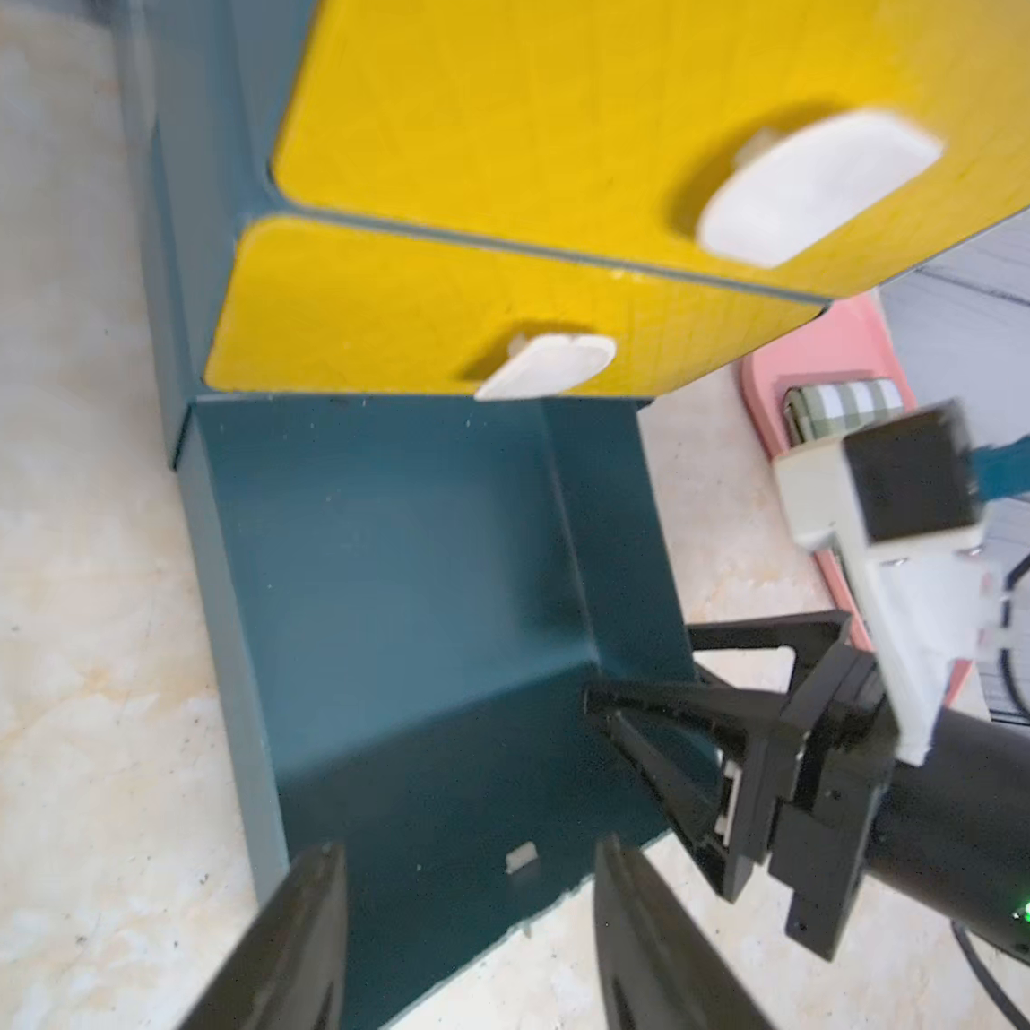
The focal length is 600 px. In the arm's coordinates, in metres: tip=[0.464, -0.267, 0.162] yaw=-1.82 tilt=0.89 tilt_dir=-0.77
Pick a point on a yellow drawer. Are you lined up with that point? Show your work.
Yellow drawer: pixel (353, 310)
Where the gripper would land, going straight down: (253, 775)
Gap right in the picture ~ -0.012 m, ignoring height (the point only appears right of the landing spot because of the viewpoint)
Gap up in the picture ~ 0.100 m
Picture right, in the arm's axes = (cos(yaw), sin(yaw)) = (cos(-1.82), sin(-1.82)) = (-0.247, -0.969)
Picture up, in the arm's axes = (-sin(yaw), cos(yaw)) = (0.969, -0.247)
Move = gap right * picture right + gap up * picture up = -0.012 * (-0.247, -0.969) + 0.100 * (0.969, -0.247) = (0.100, -0.013) m
New position = tip + move = (0.464, -0.267) + (0.100, -0.013) = (0.564, -0.280) m
Distance to move = sqrt(0.100**2 + (-0.013)**2) = 0.101 m
Lined up (within 0.02 m)? 0.101 >= 0.02, so no
